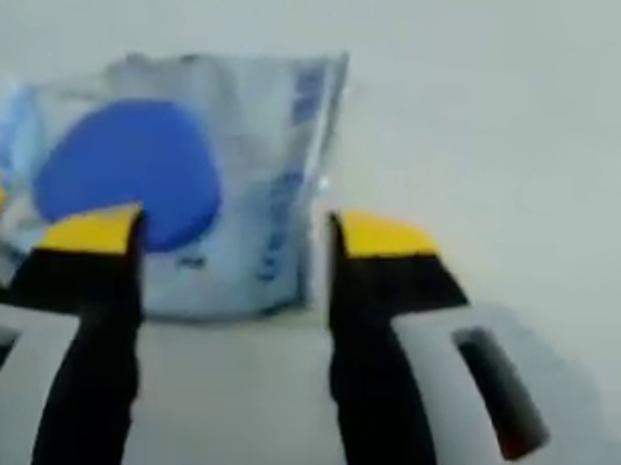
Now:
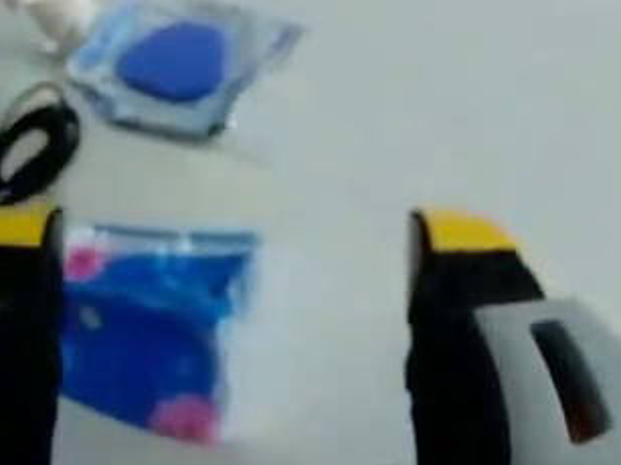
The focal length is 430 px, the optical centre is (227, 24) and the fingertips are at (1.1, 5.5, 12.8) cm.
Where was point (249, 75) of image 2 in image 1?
[298, 176]
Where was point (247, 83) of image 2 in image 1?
[306, 192]
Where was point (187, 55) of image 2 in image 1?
[143, 157]
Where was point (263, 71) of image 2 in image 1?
[314, 160]
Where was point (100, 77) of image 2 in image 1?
[15, 222]
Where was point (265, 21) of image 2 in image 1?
[252, 65]
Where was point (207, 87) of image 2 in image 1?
[208, 213]
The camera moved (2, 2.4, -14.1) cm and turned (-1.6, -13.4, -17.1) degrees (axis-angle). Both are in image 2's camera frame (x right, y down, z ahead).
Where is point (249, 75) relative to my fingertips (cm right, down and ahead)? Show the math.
In image 1: (298, 176)
Lens distortion: small
Without the rotation = (298, 176) rotated by (1.6, 13.4, 17.1) degrees = (355, 201)
Shift in y = 201 - 75 = 126 px
Pixels from centre = 201 - 24 = 177 px
Depth = (focal length * move down - pixels from centre * move ahead) / shift = (430 * 2.4 - 177 * (-14.1)) / 126 = (1032 - (-2495.7)) / 126 = 3527.7 / 126 = 28.0 cm
Right of the camera = (x - centre x) * depth / focal length = (249 - 227) * 28.0 / 430 = 1.4 cm
Down from the camera = (y - centre y) * depth / focal length = (75 - 24) * 28.0 / 430 = 3.3 cm
Offset = (right, down, depth) - fingertips = (1.4, 3.3, 28.0) - (1.1, 5.5, 12.8) = (0.3, -2.2, 15.2) cm
Between the fingers? no
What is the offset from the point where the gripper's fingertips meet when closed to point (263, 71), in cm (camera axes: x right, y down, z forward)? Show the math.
In image 1: (314, 160)
Lens distortion: small
Without the rotation = (314, 160) rotated by (1.6, 13.4, 17.1) degrees = (377, 192)
Shift in y = 192 - 71 = 121 px
Pixels from centre = 192 - 24 = 168 px
Depth = (focal length * move down - pixels from centre * move ahead) / shift = (430 * 2.4 - 168 * (-14.1)) / 121 = (1032 - (-2368.8)) / 121 = 3400.8 / 121 = 28.1 cm
Right of the camera = (x - centre x) * depth / focal length = (263 - 227) * 28.1 / 430 = 2.4 cm
Down from the camera = (y - centre y) * depth / focal length = (71 - 24) * 28.1 / 430 = 3.1 cm
Offset = (right, down, depth) - fingertips = (2.4, 3.1, 28.1) - (1.1, 5.5, 12.8) = (1.3, -2.4, 15.3) cm
Between the fingers? no
